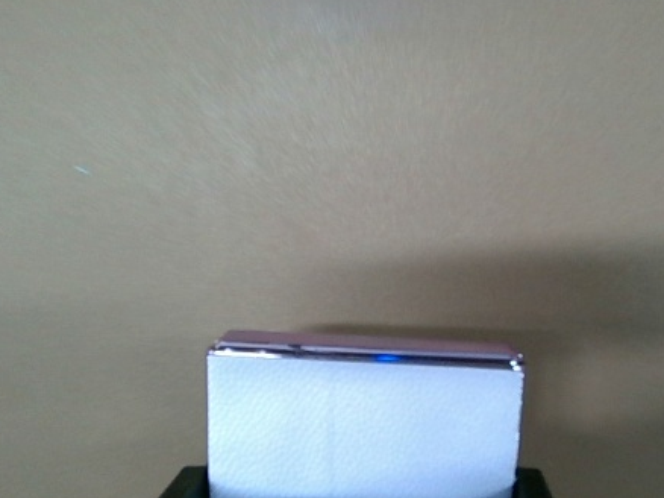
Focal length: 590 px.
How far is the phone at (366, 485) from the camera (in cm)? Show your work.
Actual size ≈ 7.1 cm
Opposite edges: (209, 485), (513, 485)
Size in pixels = 513 - 209 = 304 px
Depth = focal length · actual size / size in pixels = 590 · 7.1 / 304 = 13.8 cm
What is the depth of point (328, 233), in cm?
18.2
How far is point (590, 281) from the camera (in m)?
0.178
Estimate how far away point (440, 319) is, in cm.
18.2
